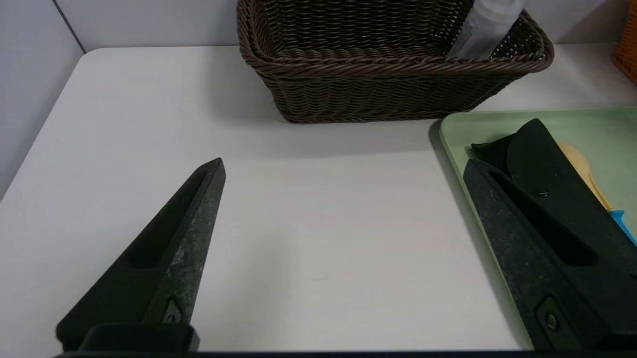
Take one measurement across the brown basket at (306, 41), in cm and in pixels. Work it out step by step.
Physical span ~ 27.3 cm
Opposite edges: (246, 61), (551, 61)
Span in the image = 551 - 246 = 305 px
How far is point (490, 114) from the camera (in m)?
0.370
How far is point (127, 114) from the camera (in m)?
0.361
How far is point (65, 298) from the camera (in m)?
0.243
